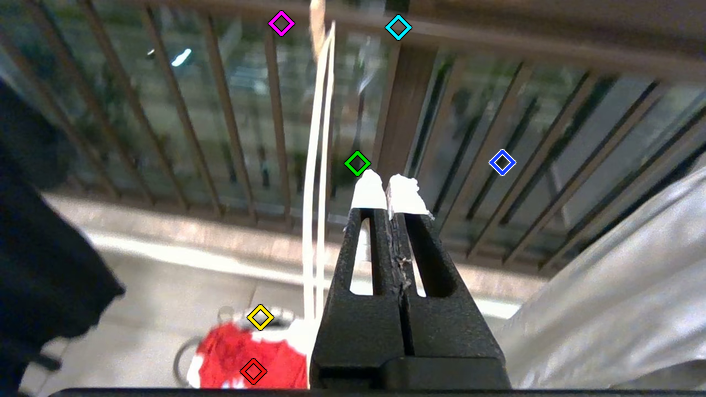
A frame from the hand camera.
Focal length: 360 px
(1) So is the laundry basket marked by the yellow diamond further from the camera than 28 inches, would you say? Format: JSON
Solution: {"answer": true}
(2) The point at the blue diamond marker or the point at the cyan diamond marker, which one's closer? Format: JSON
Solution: {"answer": "point at the cyan diamond marker"}
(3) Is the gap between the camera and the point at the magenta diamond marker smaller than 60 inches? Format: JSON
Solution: {"answer": true}
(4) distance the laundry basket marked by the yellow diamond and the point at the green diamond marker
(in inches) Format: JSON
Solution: {"answer_in": 21.3}
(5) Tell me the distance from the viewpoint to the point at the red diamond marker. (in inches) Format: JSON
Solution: {"answer_in": 36.8}
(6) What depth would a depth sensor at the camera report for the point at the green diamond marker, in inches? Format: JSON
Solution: {"answer_in": 39.9}
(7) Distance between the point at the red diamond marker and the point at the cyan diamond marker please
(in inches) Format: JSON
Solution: {"answer_in": 34.4}
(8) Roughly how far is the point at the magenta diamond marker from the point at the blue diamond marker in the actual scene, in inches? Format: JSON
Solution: {"answer_in": 23.8}
